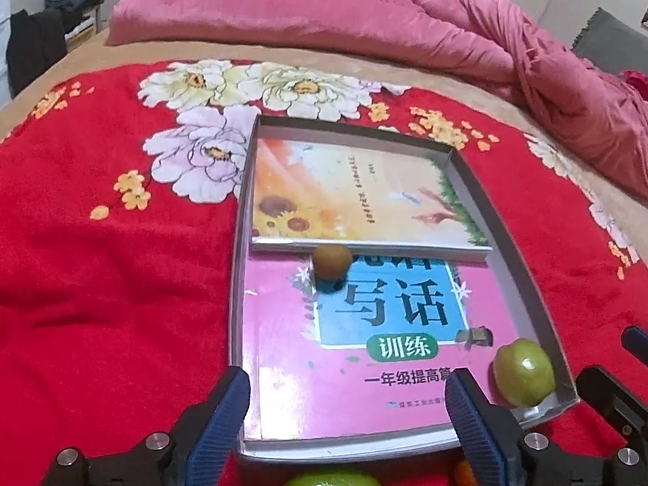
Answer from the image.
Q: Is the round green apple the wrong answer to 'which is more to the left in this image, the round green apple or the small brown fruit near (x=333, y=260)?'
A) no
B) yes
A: B
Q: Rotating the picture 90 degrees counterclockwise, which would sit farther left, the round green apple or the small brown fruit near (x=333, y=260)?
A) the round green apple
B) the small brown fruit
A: B
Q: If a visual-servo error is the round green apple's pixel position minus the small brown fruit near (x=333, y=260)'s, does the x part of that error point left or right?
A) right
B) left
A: A
